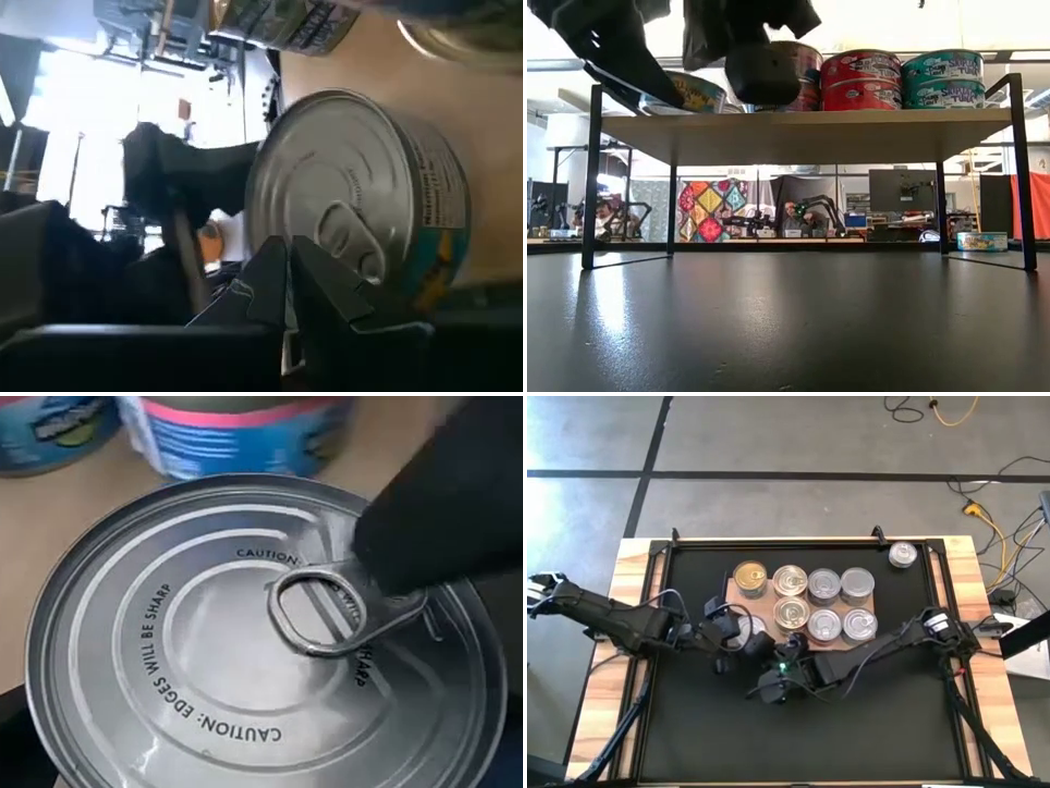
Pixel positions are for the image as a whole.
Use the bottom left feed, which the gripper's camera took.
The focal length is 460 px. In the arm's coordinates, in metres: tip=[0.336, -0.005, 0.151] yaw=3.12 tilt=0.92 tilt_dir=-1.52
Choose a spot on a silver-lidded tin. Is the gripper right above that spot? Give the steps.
Silver-lidded tin: at (248, 674)
Spot straight below the gripper: (253, 687)
Error right in the image ≈ -0.001 m
Error up in the image ≈ -0.010 m (as if seen from straight overhead; perspective puts the point's pixel above the landing spot)
Image right, in the arm's axes = (cos(yaw), sin(yaw)) = (cos(3.12), sin(3.12)) = (-1.000, 0.022)
Image up, in the arm's axes = (-sin(yaw), cos(yaw)) = (-0.022, -1.000)
Move = error right * image right + error up * image up = -0.001 * (-1.000, 0.022) + (-0.010) * (-0.022, -1.000) = (0.001, 0.010) m
Goal = tip + move = (0.336, -0.005) + (0.001, 0.010) = (0.337, 0.005) m
Distance to move = sqrt(0.001^2 + 0.010^2) = 0.010 m
Lined up (within 0.02 m)? 0.010 < 0.02, so yes
